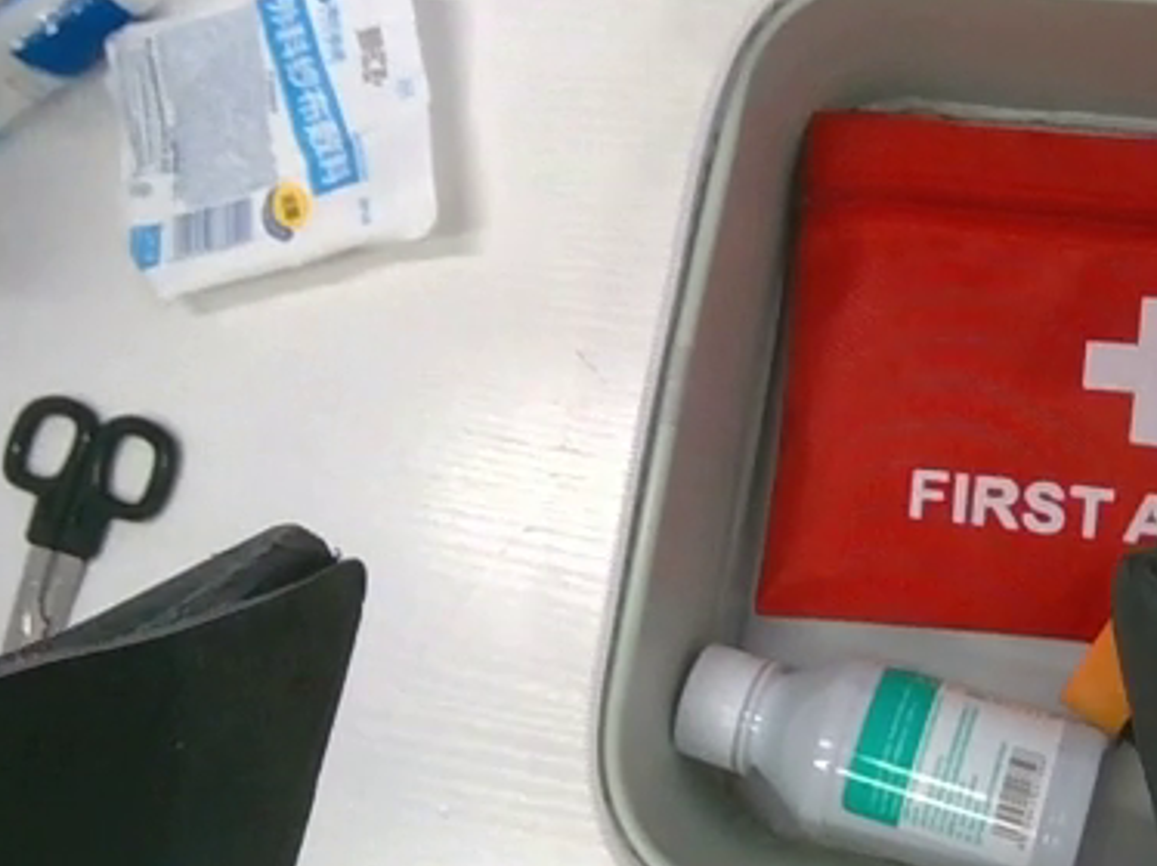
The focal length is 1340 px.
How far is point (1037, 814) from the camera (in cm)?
29.7
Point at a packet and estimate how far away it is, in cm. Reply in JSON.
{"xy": [267, 88], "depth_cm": 41.9}
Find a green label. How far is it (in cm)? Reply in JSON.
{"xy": [904, 697], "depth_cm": 31.6}
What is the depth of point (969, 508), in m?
0.333
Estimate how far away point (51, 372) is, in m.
0.438
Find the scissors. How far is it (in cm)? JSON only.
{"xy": [75, 490], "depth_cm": 42.2}
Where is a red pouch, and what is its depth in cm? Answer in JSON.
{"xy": [1152, 341], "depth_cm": 32.7}
